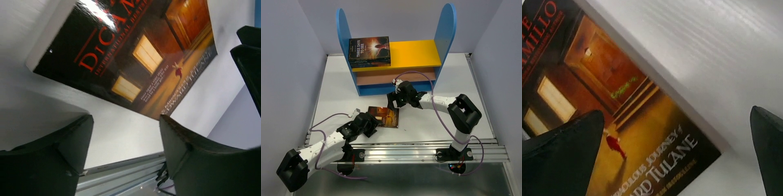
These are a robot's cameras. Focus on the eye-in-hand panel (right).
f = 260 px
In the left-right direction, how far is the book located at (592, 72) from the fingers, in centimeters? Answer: Roughly 6.6 cm to the left for the book located at (592, 72).
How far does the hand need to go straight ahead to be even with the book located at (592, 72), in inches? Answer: It's 2.1 in.
